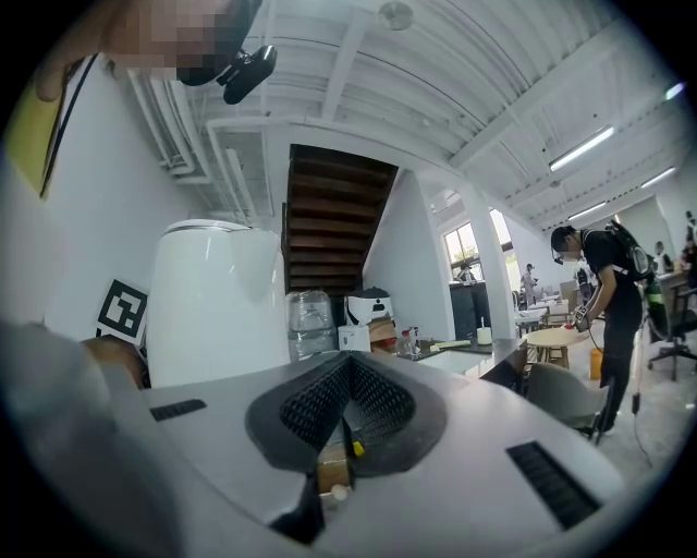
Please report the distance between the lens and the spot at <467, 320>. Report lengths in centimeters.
167.4 cm.
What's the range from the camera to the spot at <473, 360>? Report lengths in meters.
0.643 m.
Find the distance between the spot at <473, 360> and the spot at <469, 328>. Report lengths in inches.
52.0 in.
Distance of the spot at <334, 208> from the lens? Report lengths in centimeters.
204.5 cm.
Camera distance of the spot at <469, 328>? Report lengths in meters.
1.655 m.
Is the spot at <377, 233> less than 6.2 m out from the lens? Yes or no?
Yes.
